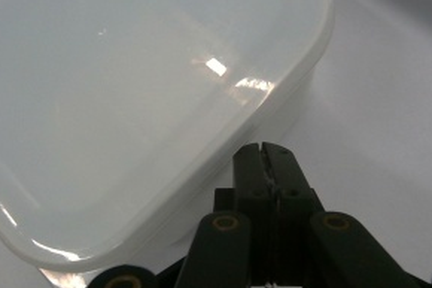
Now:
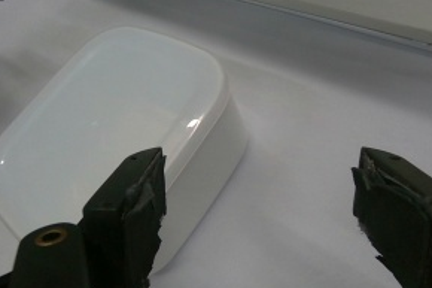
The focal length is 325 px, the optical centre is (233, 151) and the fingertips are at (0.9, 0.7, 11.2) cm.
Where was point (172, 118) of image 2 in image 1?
[230, 58]
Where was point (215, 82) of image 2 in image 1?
[312, 26]
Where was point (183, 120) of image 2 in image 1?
[248, 71]
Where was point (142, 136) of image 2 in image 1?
[172, 73]
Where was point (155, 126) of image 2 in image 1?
[197, 57]
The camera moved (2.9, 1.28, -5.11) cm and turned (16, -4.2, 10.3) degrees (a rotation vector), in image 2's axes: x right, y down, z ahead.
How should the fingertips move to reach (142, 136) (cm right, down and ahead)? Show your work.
Same point in image 1: (172, 73)
Lens distortion: small
Without the rotation = (172, 73) rotated by (-16, 4.2, -10.3) degrees = (193, 175)
Shift in x = 193 - 142 = 51 px
Pixels from centre = 193 - 233 = -40 px
Depth = (focal length * move right - pixels from centre * move ahead) / shift = (325 * 2.9 - (-40) * (-5.11)) / 51 = (942.5 - 204.4) / 51 = 738.1 / 51 = 14.5 cm
Right of the camera = (x - centre x) * depth / focal length = (142 - 233) * 14.5 / 325 = -4.1 cm
Down from the camera = (y - centre y) * depth / focal length = (136 - 151) * 14.5 / 325 = -0.7 cm
From the fingertips = (right, down, depth) - fingertips = (-4.1, -0.7, 14.5) - (0.9, 0.7, 11.2) = (-5.0, -1.4, 3.3) cm
Between the fingers? no
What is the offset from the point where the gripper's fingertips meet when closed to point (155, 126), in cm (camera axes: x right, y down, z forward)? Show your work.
Same point in image 1: (197, 57)
Lens distortion: small
Without the rotation = (197, 57) rotated by (-16, 4.2, -10.3) degrees = (214, 156)
Shift in x = 214 - 155 = 59 px
Pixels from centre = 214 - 233 = -19 px
Depth = (focal length * move right - pixels from centre * move ahead) / shift = (325 * 2.9 - (-19) * (-5.11)) / 59 = (942.5 - 97.09) / 59 = 845.41 / 59 = 14.3 cm
Right of the camera = (x - centre x) * depth / focal length = (155 - 233) * 14.3 / 325 = -3.4 cm
Down from the camera = (y - centre y) * depth / focal length = (126 - 151) * 14.3 / 325 = -1.1 cm
From the fingertips = (right, down, depth) - fingertips = (-3.4, -1.1, 14.3) - (0.9, 0.7, 11.2) = (-4.3, -1.8, 3.1) cm
Between the fingers? no
